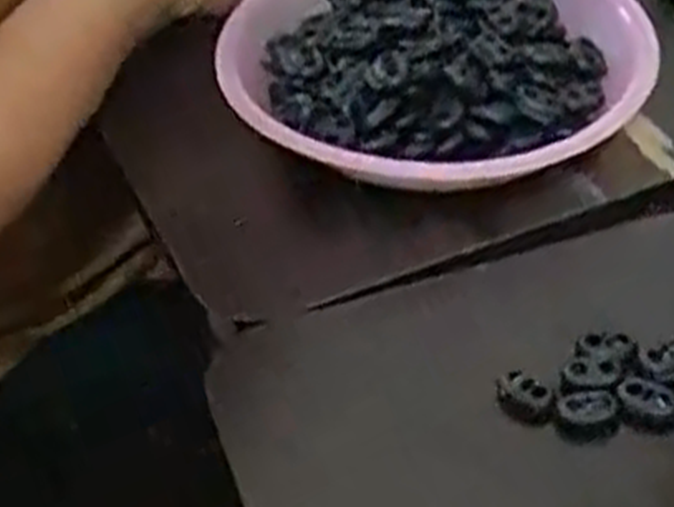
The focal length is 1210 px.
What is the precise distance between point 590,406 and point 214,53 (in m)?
0.250

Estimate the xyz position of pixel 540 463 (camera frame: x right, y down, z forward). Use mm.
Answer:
(73, 75, 428)

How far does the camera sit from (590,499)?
1.394 ft

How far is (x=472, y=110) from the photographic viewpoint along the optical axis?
0.520 metres

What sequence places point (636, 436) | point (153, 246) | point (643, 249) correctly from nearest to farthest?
point (636, 436)
point (643, 249)
point (153, 246)

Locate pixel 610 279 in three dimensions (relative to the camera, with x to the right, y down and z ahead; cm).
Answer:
(10.5, 1.0, 46.1)

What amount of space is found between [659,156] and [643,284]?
0.099 metres

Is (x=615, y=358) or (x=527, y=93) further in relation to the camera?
(x=527, y=93)

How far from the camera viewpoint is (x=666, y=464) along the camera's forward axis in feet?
1.384

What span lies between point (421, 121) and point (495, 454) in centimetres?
16.0

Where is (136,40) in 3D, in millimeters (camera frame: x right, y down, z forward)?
(-99, -105, 598)

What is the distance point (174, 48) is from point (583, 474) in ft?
0.947

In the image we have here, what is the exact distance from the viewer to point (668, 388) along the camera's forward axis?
430mm

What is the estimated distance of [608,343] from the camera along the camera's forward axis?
0.444 meters

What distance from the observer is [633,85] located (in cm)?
51.7

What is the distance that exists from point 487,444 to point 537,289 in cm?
6.7

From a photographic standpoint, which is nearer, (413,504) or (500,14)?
(413,504)

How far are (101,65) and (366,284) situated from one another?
204mm

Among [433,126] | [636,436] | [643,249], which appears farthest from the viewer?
[433,126]

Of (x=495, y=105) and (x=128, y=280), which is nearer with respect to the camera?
(x=495, y=105)

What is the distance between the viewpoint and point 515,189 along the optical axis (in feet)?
1.609

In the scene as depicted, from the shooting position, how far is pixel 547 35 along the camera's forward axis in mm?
566

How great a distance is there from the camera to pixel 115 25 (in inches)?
23.42
